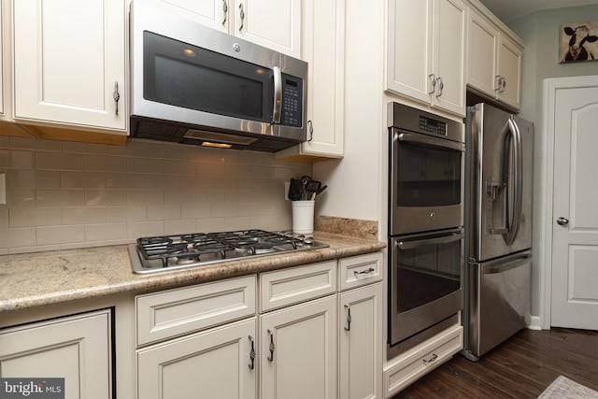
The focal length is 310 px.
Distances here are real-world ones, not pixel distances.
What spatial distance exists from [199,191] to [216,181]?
0.11 m

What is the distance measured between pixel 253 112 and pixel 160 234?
2.56 ft

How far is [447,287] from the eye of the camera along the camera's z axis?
6.59ft

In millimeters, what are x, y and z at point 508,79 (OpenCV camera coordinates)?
(1799, -1026, 2635)

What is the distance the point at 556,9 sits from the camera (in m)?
2.72

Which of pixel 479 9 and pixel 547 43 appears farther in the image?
pixel 547 43

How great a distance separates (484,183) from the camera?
212cm

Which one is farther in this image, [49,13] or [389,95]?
[389,95]

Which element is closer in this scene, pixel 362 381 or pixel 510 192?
pixel 362 381

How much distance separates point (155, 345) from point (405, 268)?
1309 mm

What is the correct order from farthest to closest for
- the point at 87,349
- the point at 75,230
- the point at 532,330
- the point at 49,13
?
the point at 532,330
the point at 75,230
the point at 49,13
the point at 87,349

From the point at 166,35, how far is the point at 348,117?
1031mm

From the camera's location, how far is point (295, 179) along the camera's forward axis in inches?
78.7

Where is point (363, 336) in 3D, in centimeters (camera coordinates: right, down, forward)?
(33, 69, 154)

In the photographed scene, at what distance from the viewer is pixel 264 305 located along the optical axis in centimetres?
119

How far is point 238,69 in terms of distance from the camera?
1.38 m

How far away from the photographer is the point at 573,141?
2.69m

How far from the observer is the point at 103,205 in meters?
1.43

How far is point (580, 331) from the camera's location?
266cm

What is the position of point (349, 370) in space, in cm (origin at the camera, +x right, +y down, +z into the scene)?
(25, 83, 149)

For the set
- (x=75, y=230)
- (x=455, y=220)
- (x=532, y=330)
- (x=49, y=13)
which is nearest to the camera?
(x=49, y=13)

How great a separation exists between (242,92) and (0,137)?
0.98 meters

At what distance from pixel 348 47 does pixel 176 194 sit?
1.30 metres
